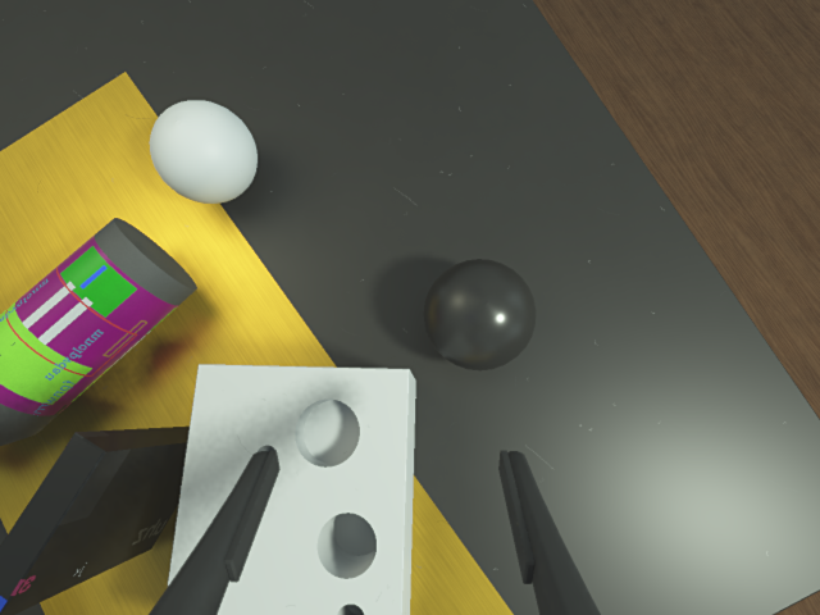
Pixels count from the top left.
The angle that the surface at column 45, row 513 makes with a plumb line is 90 deg.
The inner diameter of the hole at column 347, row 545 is 1 inch.
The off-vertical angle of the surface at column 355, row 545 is 90 deg.
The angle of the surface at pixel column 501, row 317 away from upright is 68 deg.
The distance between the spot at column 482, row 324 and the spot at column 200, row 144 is 8 inches.
